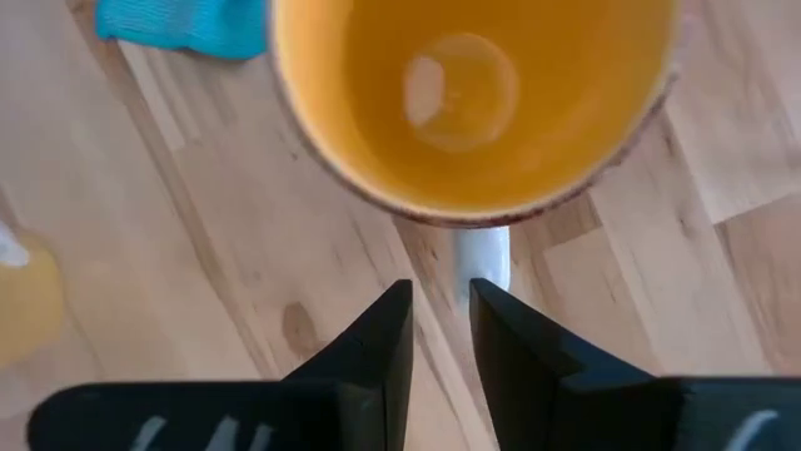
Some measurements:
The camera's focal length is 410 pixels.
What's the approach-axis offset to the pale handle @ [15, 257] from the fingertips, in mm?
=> 70
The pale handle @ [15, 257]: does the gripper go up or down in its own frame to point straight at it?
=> down
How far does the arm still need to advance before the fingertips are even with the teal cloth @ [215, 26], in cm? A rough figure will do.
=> 10
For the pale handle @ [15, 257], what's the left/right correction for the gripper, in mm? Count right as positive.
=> -189
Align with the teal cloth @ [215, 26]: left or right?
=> left
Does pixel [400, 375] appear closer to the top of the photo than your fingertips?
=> no
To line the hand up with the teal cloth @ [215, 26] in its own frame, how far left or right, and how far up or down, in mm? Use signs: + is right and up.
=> [-97, 76]
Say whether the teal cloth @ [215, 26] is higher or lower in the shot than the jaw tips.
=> higher
